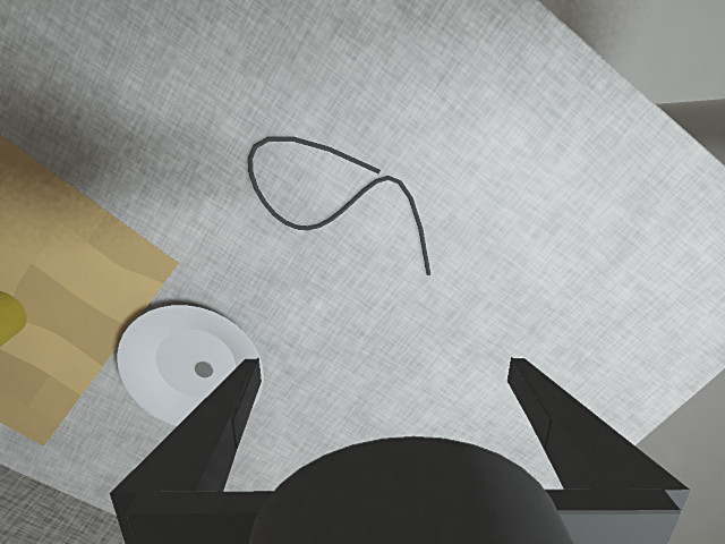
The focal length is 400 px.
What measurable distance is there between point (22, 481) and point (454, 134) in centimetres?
98.0

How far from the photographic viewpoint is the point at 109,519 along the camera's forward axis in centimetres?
79.4

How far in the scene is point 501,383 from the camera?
463 mm

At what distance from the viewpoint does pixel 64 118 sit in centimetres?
36.8

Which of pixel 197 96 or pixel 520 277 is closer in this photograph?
pixel 197 96

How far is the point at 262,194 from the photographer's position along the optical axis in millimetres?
388

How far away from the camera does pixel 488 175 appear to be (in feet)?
1.256

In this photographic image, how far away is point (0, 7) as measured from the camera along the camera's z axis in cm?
33.8

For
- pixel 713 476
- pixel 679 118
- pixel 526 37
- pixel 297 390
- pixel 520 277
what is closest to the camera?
pixel 526 37

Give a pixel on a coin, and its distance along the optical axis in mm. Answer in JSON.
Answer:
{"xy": [204, 370], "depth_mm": 452}

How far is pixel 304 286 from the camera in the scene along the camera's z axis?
42.3 centimetres

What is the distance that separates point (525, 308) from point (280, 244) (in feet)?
0.877

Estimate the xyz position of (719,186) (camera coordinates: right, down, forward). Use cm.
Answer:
(34.3, -8.2, 38.5)

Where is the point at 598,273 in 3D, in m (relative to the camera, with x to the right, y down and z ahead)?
(0.245, 0.002, 0.416)

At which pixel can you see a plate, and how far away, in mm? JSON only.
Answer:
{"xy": [175, 355], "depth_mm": 448}

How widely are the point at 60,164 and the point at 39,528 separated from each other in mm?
718

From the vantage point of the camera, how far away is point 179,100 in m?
0.362

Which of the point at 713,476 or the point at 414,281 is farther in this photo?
the point at 713,476

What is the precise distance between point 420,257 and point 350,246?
73 millimetres
